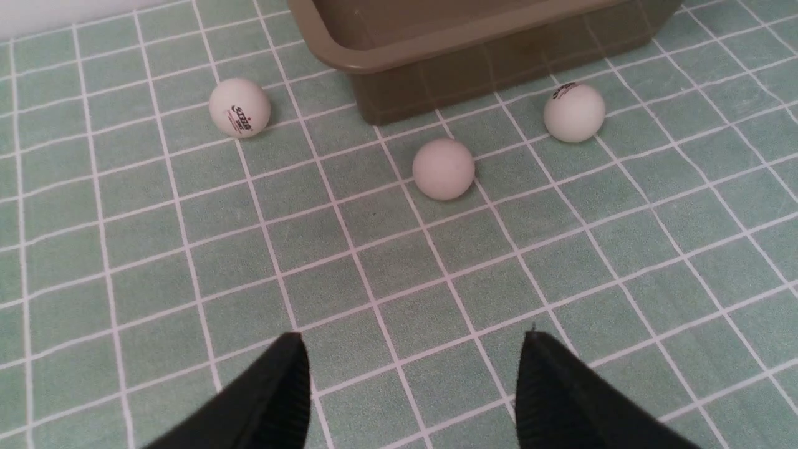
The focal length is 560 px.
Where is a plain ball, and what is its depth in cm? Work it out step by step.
Position in the image: (444, 169)
Opposite edges: (443, 138), (443, 200)
Apparent size = 200 - 138 = 62 px
Real size: about 3.9 cm
Depth = focal length * real size / apparent size = 560 * 3.9 / 62 = 35.2 cm
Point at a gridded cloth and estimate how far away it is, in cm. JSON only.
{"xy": [195, 242], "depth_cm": 35.6}
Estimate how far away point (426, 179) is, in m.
0.354
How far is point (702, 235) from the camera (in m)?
0.360
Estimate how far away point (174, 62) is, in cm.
43.8
